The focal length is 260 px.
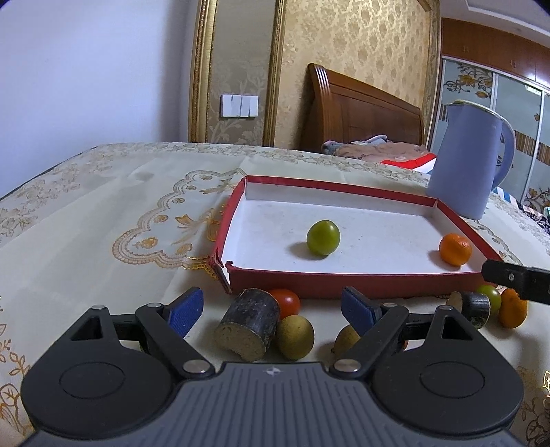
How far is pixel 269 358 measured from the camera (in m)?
0.151

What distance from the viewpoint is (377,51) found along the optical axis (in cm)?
143.1

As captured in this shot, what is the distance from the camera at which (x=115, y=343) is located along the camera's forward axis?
0.206 feet

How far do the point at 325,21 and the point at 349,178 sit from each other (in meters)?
1.176

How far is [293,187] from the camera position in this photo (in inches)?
13.69

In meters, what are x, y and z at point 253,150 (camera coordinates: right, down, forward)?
(-0.047, -0.195, 0.623)

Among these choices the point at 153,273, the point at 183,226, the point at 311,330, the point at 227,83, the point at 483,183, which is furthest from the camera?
the point at 227,83

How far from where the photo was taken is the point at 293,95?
114.2 centimetres

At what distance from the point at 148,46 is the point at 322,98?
2.737 feet

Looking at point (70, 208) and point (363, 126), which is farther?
point (363, 126)

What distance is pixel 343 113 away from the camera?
1.291 m

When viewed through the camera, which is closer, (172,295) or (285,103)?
(172,295)

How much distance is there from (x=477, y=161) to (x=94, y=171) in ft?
2.505

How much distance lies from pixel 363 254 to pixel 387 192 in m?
0.144

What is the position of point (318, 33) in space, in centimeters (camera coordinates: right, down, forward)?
(24.3, -103.5, 106.3)

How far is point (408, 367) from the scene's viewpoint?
54 mm

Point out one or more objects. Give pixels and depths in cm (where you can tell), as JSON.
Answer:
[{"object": "cloth-covered table", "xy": [103, 220], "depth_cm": 27.1}, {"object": "red tray", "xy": [344, 284]}, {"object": "green fruit", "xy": [323, 238], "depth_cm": 24.3}, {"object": "brown-green fruit", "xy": [296, 337], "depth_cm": 14.6}, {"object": "orange", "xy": [454, 249], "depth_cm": 24.6}, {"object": "red tomato", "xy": [286, 302], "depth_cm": 17.0}]

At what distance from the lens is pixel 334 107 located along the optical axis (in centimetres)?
122.3
